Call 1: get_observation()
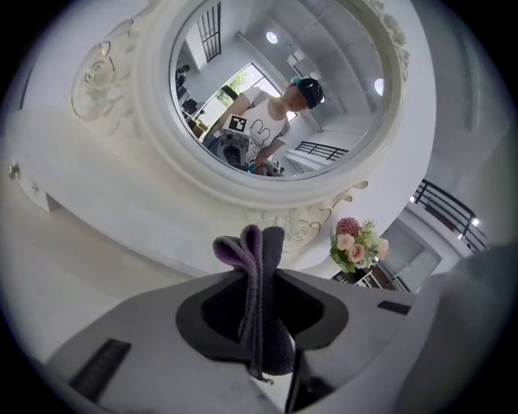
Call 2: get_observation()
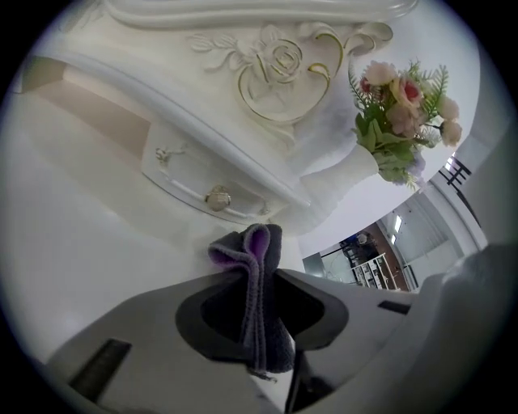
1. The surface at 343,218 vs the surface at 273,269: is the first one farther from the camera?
yes
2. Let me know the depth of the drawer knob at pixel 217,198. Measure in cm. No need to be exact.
10 centimetres
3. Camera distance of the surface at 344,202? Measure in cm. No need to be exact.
38 centimetres
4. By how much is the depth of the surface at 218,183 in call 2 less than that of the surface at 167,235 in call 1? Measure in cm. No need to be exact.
3 centimetres
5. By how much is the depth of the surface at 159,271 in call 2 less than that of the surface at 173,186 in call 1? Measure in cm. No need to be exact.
10 centimetres
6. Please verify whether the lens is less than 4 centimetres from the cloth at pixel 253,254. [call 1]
no
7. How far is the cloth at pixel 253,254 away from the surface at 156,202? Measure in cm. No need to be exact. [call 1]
17 centimetres
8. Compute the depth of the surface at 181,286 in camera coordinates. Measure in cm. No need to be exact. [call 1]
7 centimetres
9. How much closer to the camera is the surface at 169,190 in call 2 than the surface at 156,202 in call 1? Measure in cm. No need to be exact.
5 centimetres
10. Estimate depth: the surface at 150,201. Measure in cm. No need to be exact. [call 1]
15 centimetres
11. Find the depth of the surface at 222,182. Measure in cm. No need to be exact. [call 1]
18 centimetres
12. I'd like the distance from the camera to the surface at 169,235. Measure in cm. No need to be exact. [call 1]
14 centimetres
